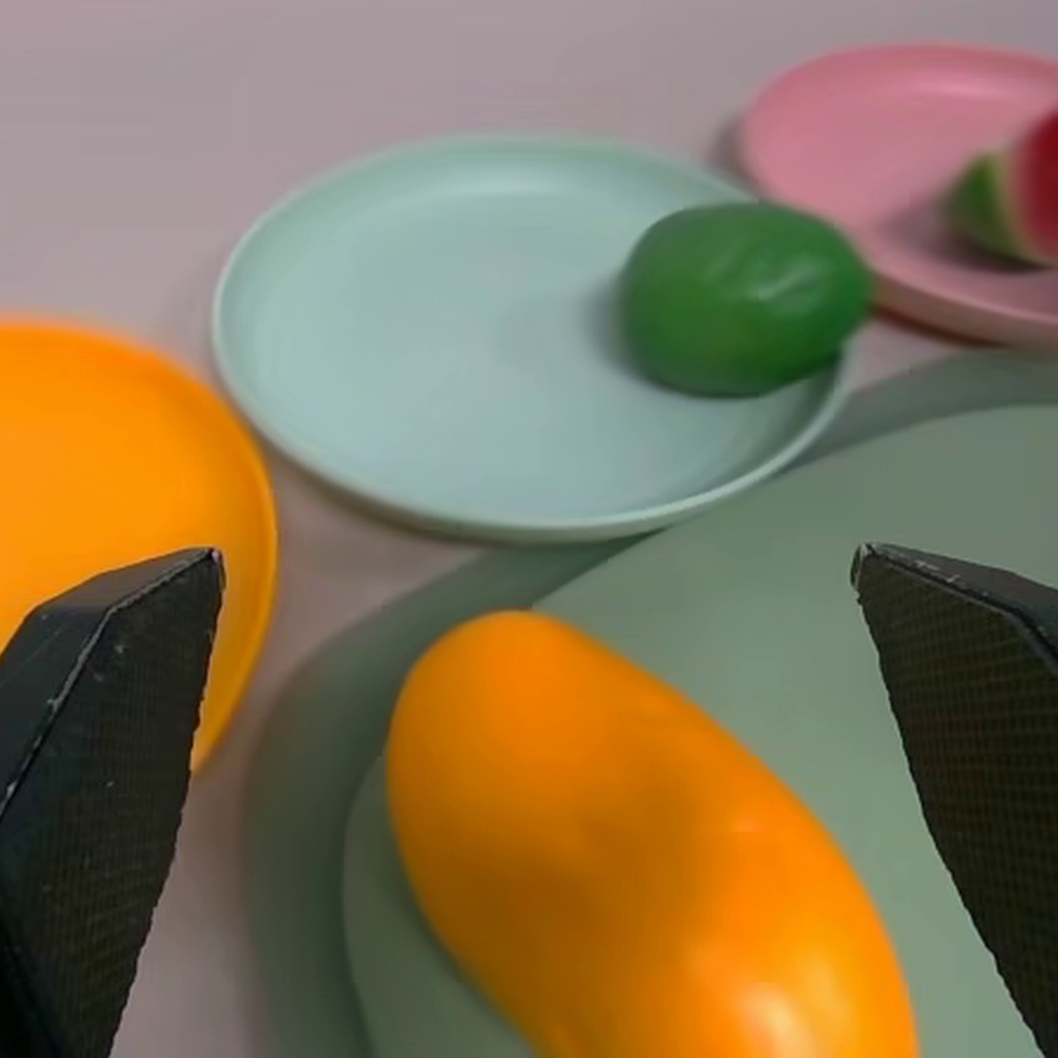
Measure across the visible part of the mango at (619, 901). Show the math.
Physical size ≈ 6.3 cm
Edge pixels: (501, 1013), (764, 767)
Apparent size = √((764 - 501)² + (1013 - 767)²) = 360 px
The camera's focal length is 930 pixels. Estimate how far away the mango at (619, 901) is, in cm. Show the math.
Distance from the camera = focal length × physical size / apparent size = 930 × 6.3 / 360 = 16.3 cm
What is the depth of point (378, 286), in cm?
31.6
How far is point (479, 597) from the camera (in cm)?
23.8
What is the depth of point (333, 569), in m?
0.244
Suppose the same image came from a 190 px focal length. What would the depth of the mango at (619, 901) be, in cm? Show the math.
Distance from the camera = focal length × physical size / apparent size = 190 × 6.3 / 360 = 3.3 cm
